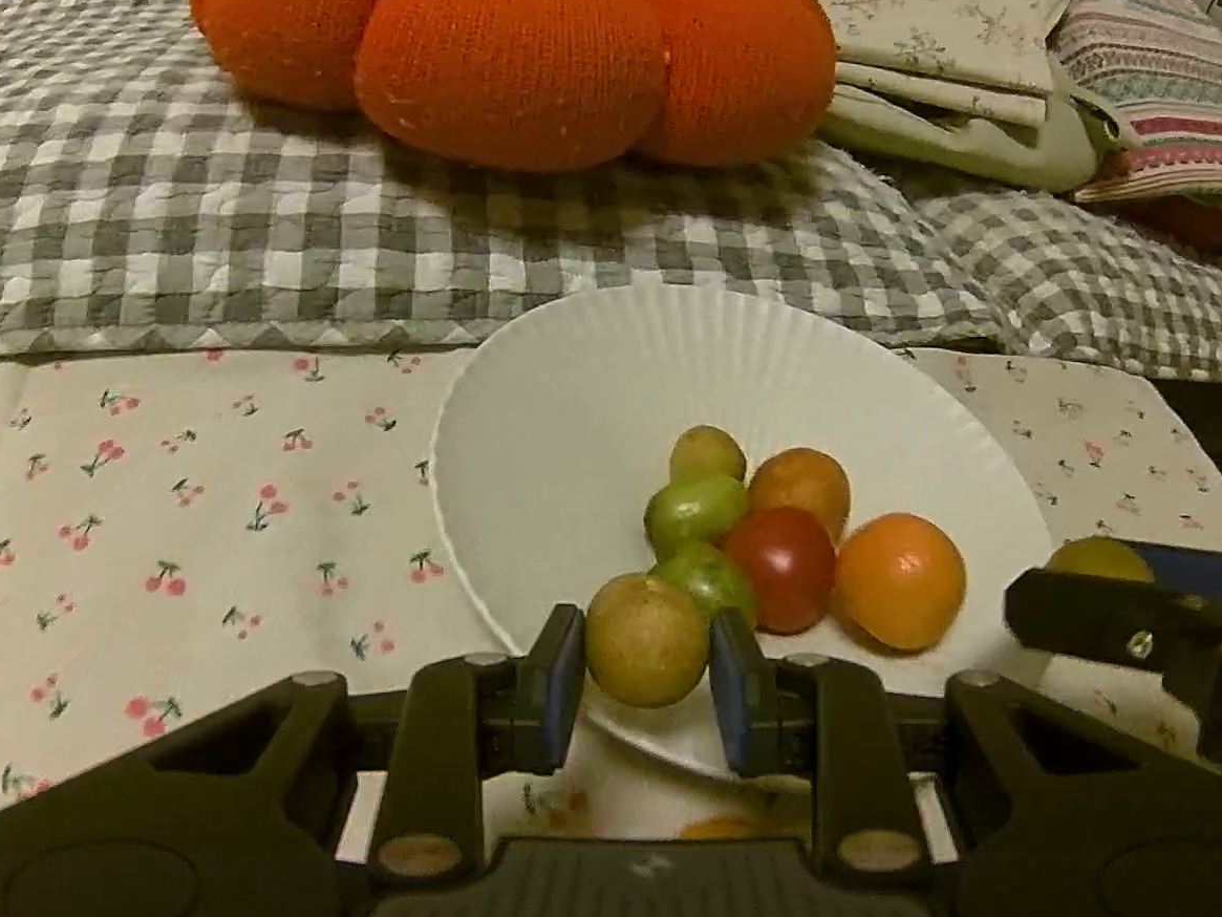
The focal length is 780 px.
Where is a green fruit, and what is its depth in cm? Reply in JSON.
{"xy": [697, 510], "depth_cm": 25.1}
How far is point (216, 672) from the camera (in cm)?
19.3
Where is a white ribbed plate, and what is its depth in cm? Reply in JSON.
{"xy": [562, 420], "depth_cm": 27.3}
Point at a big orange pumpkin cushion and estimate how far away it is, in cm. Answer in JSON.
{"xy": [492, 41], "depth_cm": 27.0}
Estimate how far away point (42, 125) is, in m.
0.266
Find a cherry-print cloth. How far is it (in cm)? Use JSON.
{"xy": [61, 561], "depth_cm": 20.1}
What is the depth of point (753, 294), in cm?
36.0
